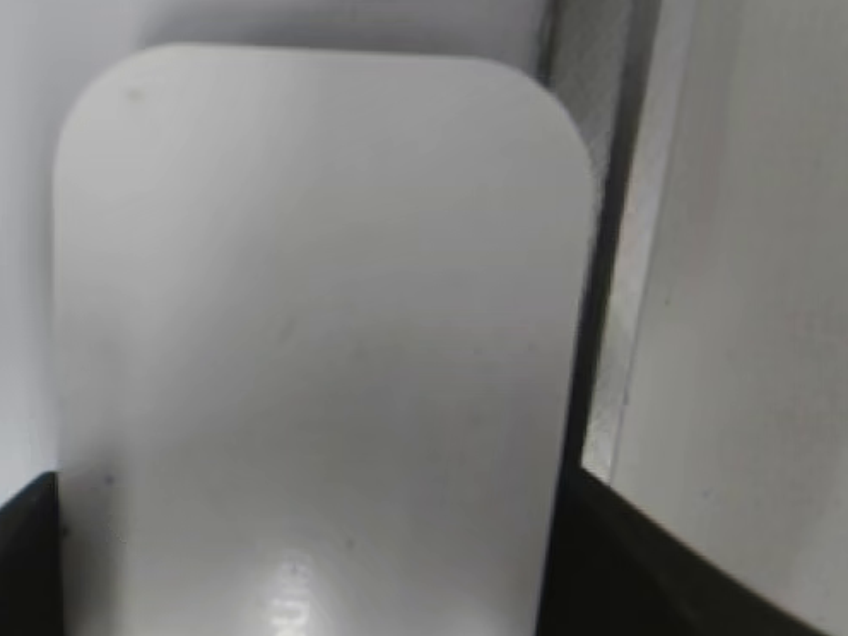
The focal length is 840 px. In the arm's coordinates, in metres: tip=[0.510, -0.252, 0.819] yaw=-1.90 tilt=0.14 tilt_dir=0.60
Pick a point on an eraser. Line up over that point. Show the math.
Eraser: at (310, 412)
Where the gripper would land: (305, 522)
Gap right in the image ≈ 0.001 m
Gap up in the image ≈ 0.024 m
Image right, in the arm's axes = (cos(yaw), sin(yaw)) = (cos(-1.90), sin(-1.90)) = (-0.323, -0.946)
Image up, in the arm's axes = (-sin(yaw), cos(yaw)) = (0.946, -0.323)
Move = gap right × image right + gap up × image up = 0.001 × (-0.323, -0.946) + 0.024 × (0.946, -0.323) = (0.022, -0.009) m
Target = tip + move = (0.510, -0.252) + (0.022, -0.009) = (0.532, -0.261) m
Distance to move = √(0.022² + (-0.009)²) = 0.024 m
Lined up to begin with (within 0.02 m)? 0.024 ≥ 0.02, so no
